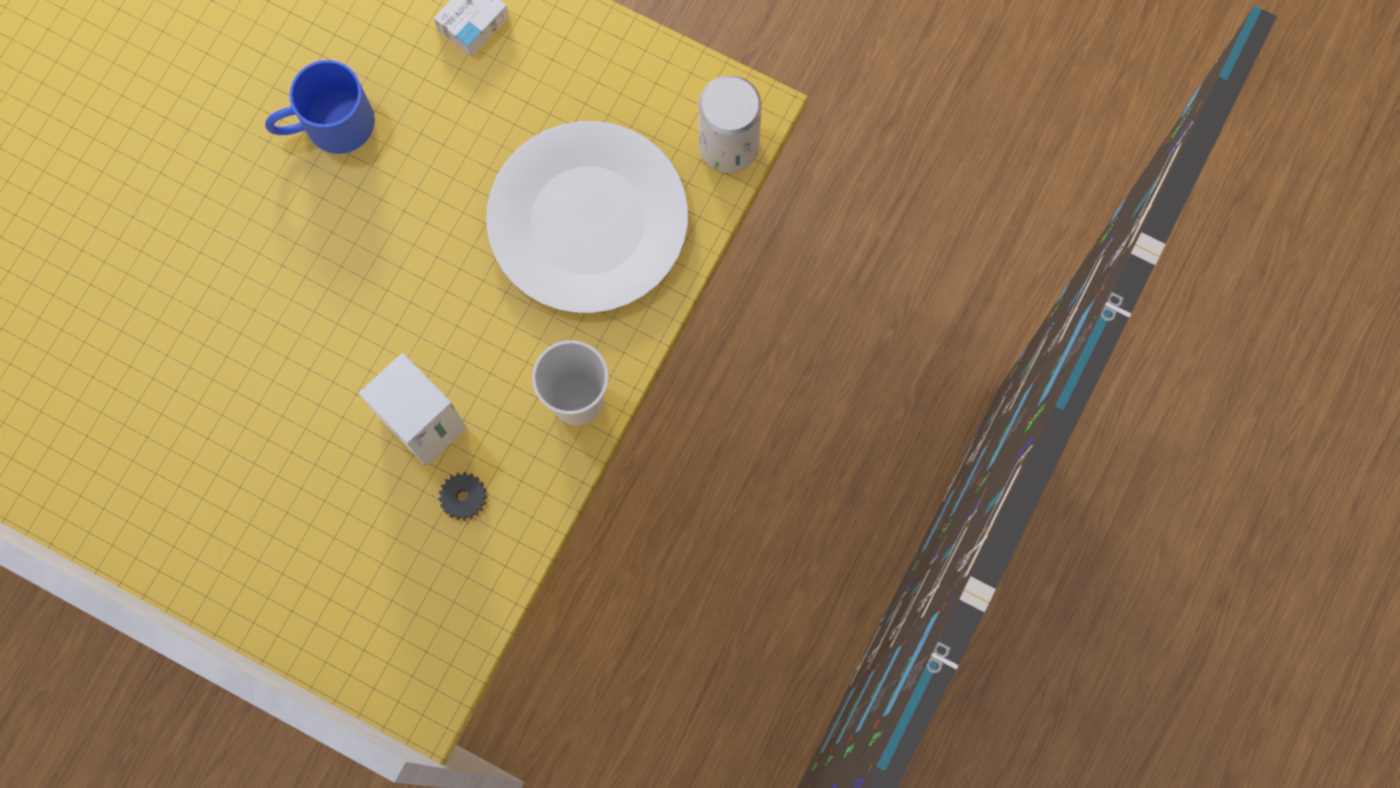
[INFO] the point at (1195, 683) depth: 2.56 m
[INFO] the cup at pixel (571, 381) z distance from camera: 1.91 m
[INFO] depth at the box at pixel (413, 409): 1.78 m
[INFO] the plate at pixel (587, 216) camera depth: 1.95 m
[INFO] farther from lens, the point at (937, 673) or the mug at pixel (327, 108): the mug at pixel (327, 108)
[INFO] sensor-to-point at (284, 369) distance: 1.92 m
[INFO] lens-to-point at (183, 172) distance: 1.97 m
